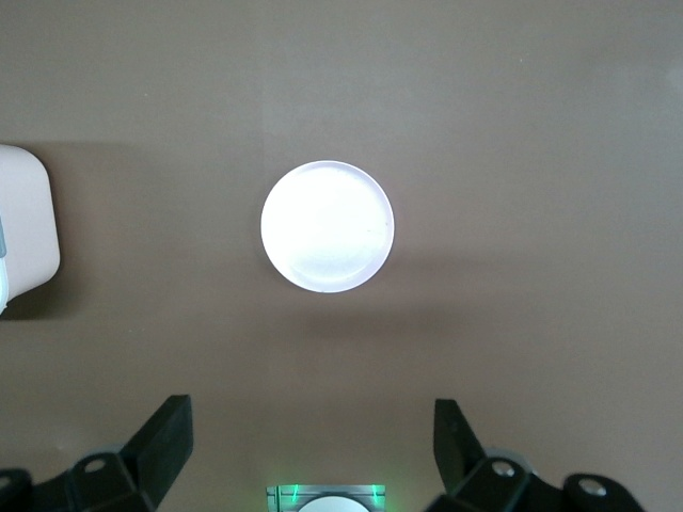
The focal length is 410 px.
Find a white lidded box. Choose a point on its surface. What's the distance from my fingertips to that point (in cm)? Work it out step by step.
Where the fingertips would meet: at (316, 408), depth: about 16.4 cm
White lidded box: at (27, 230), depth: about 51.6 cm
Ahead = object depth - fingertip depth = 51.6 - 16.4 = 35.2 cm
Right of the fingertips: about -38.9 cm
Down from the fingertips: about -9.4 cm
Distance = sqrt(ahead^2 + right^2 + down^2) = sqrt(35.2^2 + (-38.9)^2 + (-9.4)^2) = 53.3 cm
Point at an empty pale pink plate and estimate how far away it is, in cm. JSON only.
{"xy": [329, 226], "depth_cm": 58.9}
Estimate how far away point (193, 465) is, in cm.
67.3
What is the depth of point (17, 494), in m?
0.095
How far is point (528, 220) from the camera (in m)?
0.587
